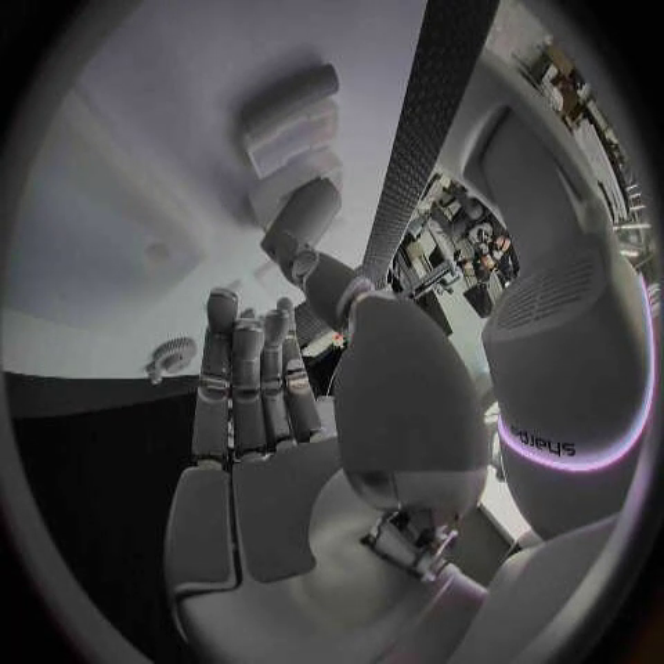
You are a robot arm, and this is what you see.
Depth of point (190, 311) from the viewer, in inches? Around 6.6 in
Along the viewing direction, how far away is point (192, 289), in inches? Around 5.8 in
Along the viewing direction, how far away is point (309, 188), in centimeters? Around 11.2 cm
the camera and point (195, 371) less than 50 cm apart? Yes
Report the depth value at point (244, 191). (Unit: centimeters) Around 10.6 cm
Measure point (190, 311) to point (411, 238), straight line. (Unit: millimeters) Around 1394 mm
